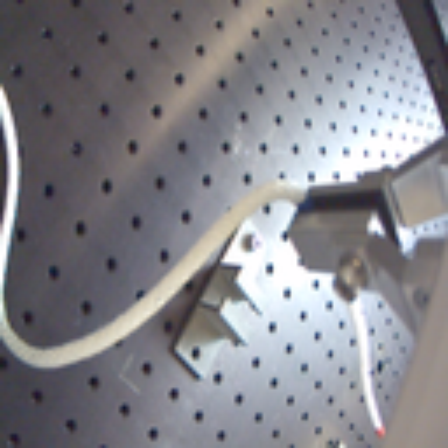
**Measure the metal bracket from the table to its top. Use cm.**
About 2.6 centimeters

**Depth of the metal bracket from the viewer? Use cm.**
About 20.5 centimeters

